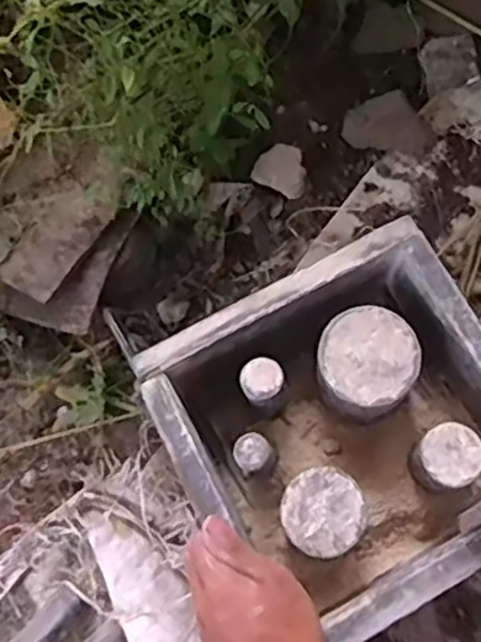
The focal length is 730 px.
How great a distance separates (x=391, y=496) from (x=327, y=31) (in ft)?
1.456

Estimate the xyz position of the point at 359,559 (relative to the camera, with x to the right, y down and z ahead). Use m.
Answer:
(0.092, 0.182, 0.573)

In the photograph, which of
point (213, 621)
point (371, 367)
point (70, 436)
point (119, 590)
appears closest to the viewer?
point (213, 621)

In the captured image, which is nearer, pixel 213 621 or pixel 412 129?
pixel 213 621

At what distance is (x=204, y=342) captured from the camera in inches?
21.69

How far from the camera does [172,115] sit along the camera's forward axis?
0.609m

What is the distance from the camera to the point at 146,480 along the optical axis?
0.624 meters

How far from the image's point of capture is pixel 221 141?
2.082 ft

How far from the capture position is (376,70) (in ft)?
2.345

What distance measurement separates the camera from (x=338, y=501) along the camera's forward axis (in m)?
0.511

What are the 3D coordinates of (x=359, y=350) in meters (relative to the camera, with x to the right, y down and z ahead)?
(0.089, 0.021, 0.540)

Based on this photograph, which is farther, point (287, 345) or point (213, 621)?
point (287, 345)

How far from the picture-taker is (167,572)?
602 mm

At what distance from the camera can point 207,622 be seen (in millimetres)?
482

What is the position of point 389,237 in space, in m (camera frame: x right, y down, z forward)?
(0.115, -0.065, 0.556)

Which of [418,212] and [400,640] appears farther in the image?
[418,212]

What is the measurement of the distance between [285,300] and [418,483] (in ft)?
0.582

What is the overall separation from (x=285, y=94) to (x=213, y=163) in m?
0.131

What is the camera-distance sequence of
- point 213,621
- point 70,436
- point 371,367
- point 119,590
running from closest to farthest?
1. point 213,621
2. point 371,367
3. point 119,590
4. point 70,436

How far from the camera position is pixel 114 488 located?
0.626m

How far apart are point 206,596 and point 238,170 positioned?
1.275 ft

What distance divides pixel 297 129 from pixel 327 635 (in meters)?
0.456

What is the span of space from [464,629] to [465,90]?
490 mm
